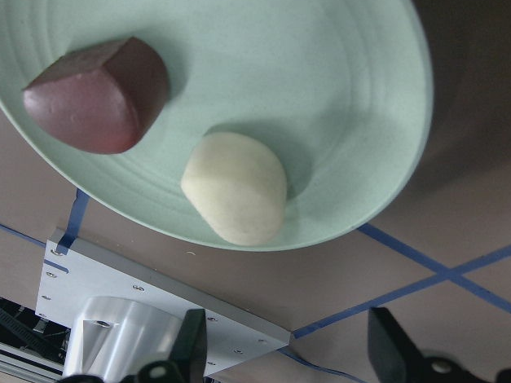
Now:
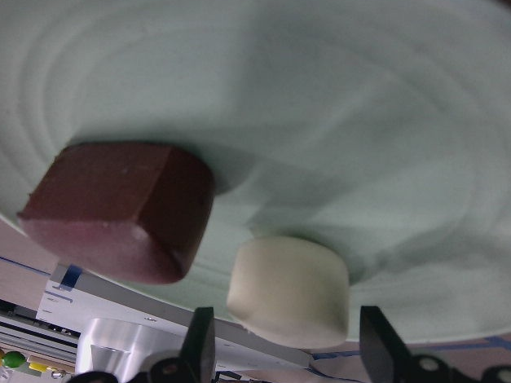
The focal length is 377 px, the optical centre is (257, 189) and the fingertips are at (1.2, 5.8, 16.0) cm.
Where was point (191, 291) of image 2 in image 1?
[164, 216]
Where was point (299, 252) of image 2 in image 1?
[238, 141]
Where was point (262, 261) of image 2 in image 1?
[209, 149]
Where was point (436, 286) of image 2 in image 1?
[353, 175]
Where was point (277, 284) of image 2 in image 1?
[222, 162]
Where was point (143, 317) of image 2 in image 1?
[132, 285]
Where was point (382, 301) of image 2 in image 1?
[319, 204]
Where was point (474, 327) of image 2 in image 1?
[381, 198]
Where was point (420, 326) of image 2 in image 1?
[347, 217]
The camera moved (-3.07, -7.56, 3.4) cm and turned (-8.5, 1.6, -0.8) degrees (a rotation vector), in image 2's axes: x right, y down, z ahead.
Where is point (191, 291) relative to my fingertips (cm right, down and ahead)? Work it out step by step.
In image 1: (164, 216)
Lens distortion: small
Without the rotation = (164, 216) rotated by (8.5, -1.6, 0.8) degrees = (153, 159)
Shift in y = 159 - 291 = -132 px
Pixels from centre = 159 - 189 = -30 px
Depth = (focal length × move down - pixels from centre × move ahead) / shift = (377 × (-7.56) - (-30) × 3.4) / (-132) = (-2850.12 - (-102)) / (-132) = -2748.12 / (-132) = 20.8 cm
Right of the camera = (x - centre x) × depth / focal length = (191 - 257) × 20.8 / 377 = -3.6 cm
Down from the camera = (y - centre y) × depth / focal length = (291 - 189) × 20.8 / 377 = 5.6 cm
From the fingertips = (right, down, depth) - fingertips = (-3.6, 5.6, 20.8) - (1.2, 5.8, 16.0) = (-4.8, -0.2, 4.8) cm
Would closing now pinch that exact spot? no
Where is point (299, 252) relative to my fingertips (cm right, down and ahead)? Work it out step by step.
In image 1: (238, 141)
Lens distortion: small
Without the rotation = (238, 141) rotated by (8.5, -1.6, 0.8) degrees = (228, 82)
Shift in y = 82 - 252 = -170 px
Pixels from centre = 82 - 189 = -107 px
Depth = (focal length × move down - pixels from centre × move ahead) / shift = (377 × (-7.56) - (-107) × 3.4) / (-170) = (-2850.12 - (-363.8)) / (-170) = -2486.32 / (-170) = 14.6 cm
Right of the camera = (x - centre x) × depth / focal length = (299 - 257) × 14.6 / 377 = 1.6 cm
Down from the camera = (y - centre y) × depth / focal length = (252 - 189) × 14.6 / 377 = 2.4 cm
From the fingertips = (right, down, depth) - fingertips = (1.6, 2.4, 14.6) - (1.2, 5.8, 16.0) = (0.4, -3.4, -1.4) cm
Would closing now pinch that exact spot? no
